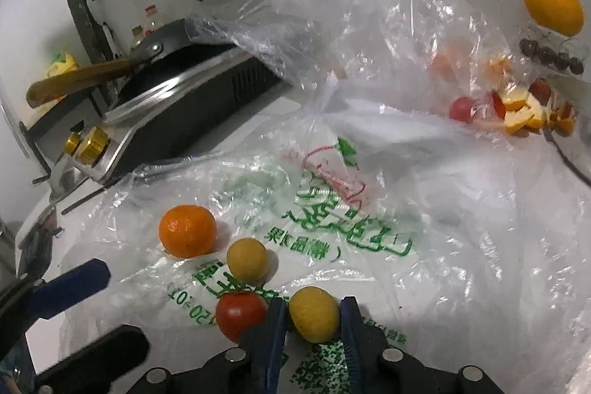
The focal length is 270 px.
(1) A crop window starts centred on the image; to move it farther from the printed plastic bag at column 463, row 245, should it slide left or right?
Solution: left
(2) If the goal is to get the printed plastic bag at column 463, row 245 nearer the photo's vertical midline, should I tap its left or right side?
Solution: right
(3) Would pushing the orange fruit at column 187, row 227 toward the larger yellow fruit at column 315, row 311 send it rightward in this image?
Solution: yes
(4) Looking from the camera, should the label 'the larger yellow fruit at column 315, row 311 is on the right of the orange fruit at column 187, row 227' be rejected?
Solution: no
